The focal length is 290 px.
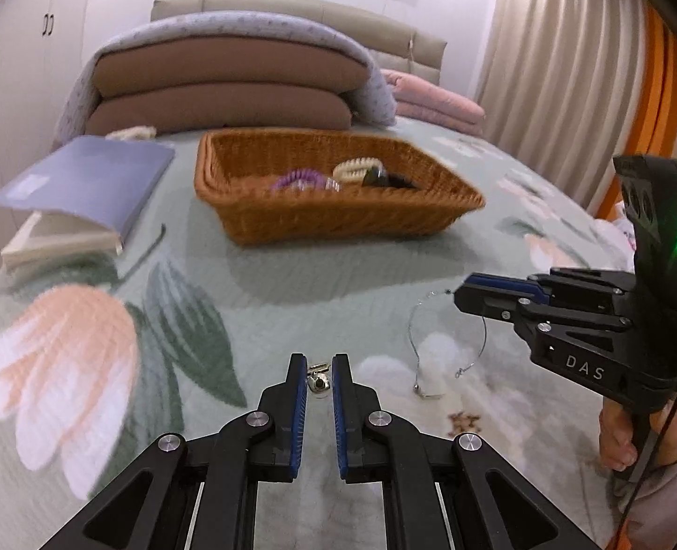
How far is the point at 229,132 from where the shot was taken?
0.30m

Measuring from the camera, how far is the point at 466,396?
0.566ft

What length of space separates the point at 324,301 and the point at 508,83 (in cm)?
239.2

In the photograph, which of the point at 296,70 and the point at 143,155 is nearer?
the point at 143,155

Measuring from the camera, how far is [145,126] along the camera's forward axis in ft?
1.43

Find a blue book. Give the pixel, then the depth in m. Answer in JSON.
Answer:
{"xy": [89, 186], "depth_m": 0.211}

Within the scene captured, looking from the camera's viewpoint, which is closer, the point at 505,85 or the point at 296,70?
the point at 296,70

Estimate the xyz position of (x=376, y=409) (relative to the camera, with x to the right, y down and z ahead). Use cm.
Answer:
(1.3, 4.3, 8.6)

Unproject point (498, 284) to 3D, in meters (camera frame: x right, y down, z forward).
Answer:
(0.104, 0.005, 0.167)

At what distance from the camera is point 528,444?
0.15 m

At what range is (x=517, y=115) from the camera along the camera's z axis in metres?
1.58

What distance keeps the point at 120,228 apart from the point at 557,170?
7.014 feet

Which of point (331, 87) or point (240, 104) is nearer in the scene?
point (240, 104)

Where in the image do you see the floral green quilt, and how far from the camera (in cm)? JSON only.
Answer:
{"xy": [280, 286], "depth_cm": 21.5}

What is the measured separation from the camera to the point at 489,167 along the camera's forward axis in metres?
0.79

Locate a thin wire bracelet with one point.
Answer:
(414,341)

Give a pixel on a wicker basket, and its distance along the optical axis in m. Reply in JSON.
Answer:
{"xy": [337, 219], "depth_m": 0.244}

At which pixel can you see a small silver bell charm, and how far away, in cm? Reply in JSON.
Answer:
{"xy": [319, 383], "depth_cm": 12.1}

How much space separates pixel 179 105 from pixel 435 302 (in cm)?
58.9

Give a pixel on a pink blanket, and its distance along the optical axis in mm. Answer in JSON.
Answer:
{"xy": [435, 103], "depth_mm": 1208}

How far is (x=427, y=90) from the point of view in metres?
1.16

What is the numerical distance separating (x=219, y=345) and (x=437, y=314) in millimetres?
167
